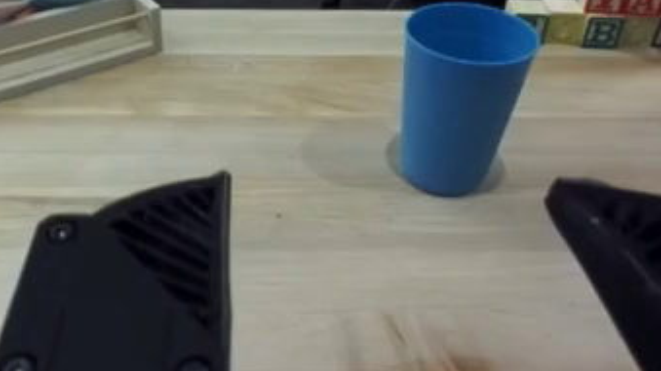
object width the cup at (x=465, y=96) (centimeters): 6.3
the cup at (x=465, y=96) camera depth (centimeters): 39.6
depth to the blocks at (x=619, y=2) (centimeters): 58.7
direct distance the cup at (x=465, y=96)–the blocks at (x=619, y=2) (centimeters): 28.2
